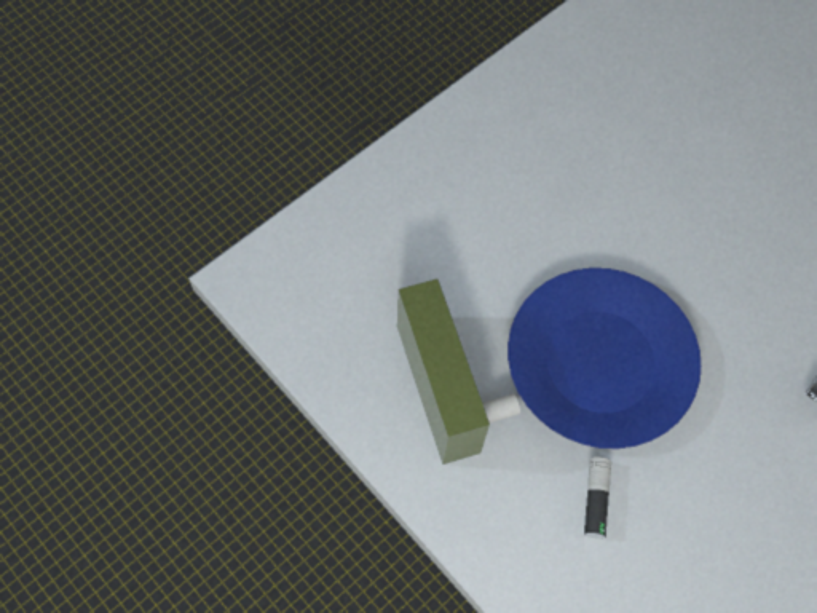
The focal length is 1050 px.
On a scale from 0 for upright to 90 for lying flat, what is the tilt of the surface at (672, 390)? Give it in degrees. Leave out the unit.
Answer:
66
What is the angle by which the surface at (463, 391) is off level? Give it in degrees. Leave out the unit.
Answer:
0
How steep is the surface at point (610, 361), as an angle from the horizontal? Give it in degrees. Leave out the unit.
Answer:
0
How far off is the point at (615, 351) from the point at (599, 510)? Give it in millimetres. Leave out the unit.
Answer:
149
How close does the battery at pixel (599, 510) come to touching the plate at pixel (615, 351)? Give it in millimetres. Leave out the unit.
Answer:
7
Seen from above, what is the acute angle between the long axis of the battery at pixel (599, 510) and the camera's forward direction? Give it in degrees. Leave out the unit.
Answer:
6
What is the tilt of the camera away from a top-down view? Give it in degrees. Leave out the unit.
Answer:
24
